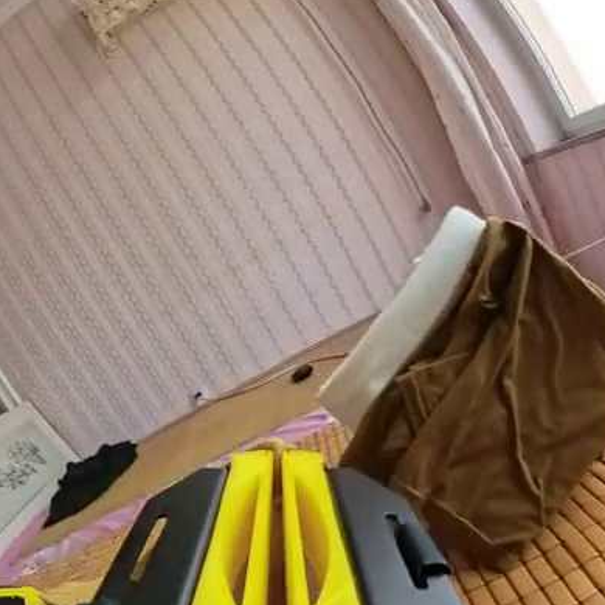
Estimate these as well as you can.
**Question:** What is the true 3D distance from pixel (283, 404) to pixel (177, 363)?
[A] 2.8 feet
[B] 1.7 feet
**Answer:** A

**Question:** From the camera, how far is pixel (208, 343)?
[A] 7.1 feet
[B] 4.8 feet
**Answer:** A

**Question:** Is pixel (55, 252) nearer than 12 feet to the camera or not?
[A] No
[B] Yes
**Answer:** B

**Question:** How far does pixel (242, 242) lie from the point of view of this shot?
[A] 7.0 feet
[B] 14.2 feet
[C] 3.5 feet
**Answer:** A

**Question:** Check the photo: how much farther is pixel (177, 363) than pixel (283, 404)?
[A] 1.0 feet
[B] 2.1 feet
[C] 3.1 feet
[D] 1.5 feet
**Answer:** B

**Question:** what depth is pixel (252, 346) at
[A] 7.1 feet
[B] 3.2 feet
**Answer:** A

